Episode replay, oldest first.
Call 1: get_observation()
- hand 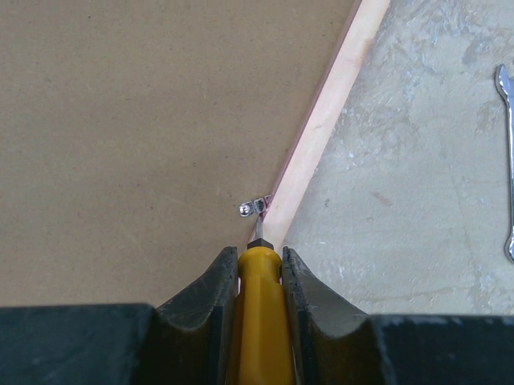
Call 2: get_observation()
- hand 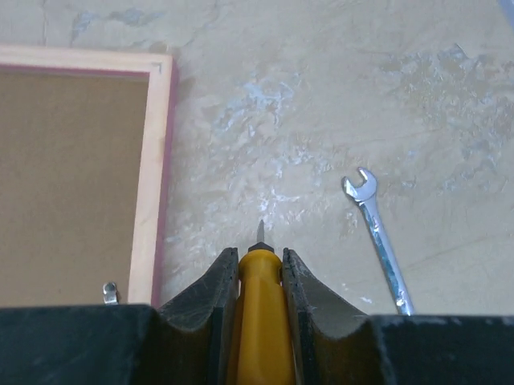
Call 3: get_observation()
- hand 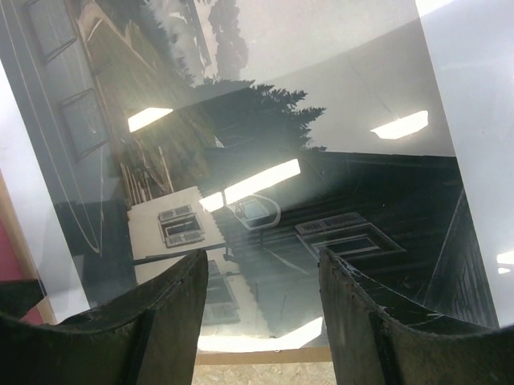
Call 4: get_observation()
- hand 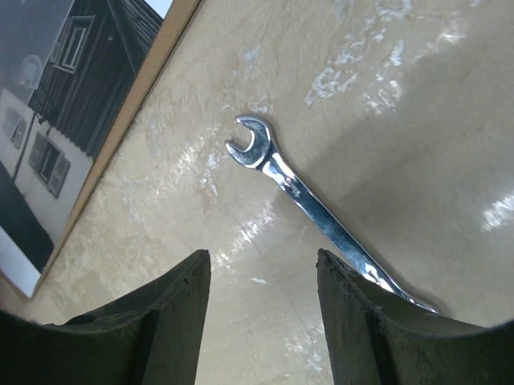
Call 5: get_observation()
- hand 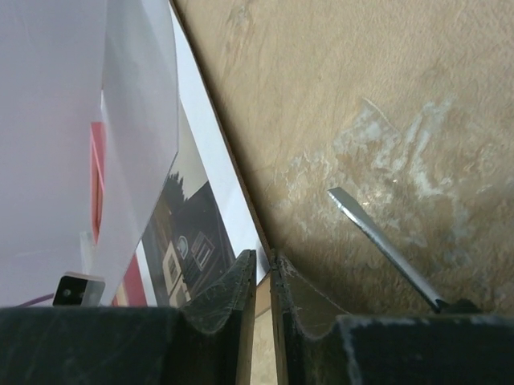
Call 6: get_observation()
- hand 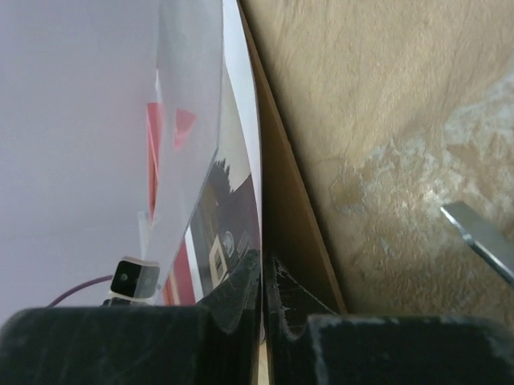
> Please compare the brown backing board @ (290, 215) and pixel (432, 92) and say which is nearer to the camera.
pixel (432, 92)
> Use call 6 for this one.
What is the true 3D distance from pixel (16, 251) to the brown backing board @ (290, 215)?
about 43.0 inches
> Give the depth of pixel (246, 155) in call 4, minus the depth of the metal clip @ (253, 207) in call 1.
-1.1 inches
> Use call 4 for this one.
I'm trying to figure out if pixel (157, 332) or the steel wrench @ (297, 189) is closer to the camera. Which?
pixel (157, 332)
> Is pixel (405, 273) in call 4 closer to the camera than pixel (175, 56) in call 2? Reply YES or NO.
YES
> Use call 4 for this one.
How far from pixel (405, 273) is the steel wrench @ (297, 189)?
about 2.4 inches
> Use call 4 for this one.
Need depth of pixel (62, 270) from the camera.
about 10.7 inches
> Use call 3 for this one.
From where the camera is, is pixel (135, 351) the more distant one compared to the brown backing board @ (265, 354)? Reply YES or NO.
NO
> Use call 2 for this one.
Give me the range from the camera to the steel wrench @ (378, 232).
about 9.9 inches
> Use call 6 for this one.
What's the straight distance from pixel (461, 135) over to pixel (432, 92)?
about 0.5 inches
